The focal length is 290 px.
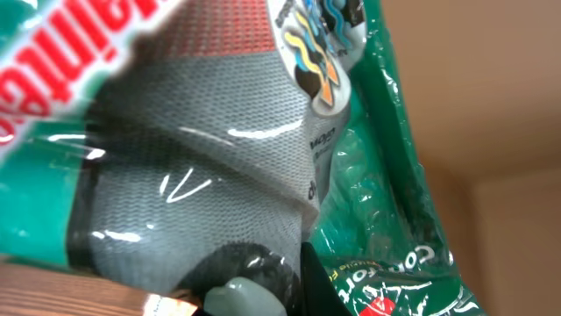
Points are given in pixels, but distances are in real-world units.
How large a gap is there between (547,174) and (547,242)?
201 mm

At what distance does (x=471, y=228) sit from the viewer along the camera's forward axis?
2.783ft

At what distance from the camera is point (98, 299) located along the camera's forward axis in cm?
32.1

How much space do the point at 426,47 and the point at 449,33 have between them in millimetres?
44

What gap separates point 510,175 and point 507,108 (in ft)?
1.178

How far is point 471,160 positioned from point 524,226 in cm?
25.4

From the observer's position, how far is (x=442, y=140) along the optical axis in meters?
0.795

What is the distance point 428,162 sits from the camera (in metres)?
0.825

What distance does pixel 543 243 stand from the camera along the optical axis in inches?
31.67

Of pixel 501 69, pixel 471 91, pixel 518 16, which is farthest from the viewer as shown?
pixel 471 91

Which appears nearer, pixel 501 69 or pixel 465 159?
pixel 501 69

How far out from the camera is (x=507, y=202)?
2.954 ft

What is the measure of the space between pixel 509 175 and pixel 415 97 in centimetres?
51.5

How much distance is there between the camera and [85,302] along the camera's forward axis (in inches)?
12.38

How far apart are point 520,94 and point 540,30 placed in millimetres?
170

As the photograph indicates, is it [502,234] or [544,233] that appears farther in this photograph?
[502,234]

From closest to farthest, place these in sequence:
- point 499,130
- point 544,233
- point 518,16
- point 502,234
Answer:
point 518,16
point 499,130
point 544,233
point 502,234

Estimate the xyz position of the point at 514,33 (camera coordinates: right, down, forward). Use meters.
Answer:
(0.406, -0.218, 0.491)

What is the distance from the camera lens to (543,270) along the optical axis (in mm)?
789

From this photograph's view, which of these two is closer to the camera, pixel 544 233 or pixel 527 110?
pixel 527 110

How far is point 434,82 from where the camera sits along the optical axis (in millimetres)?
619

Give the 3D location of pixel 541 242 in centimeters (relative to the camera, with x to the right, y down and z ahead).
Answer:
(74.7, 24.1, 80.9)

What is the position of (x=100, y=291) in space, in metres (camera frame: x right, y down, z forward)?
(-0.208, 0.153, 0.324)
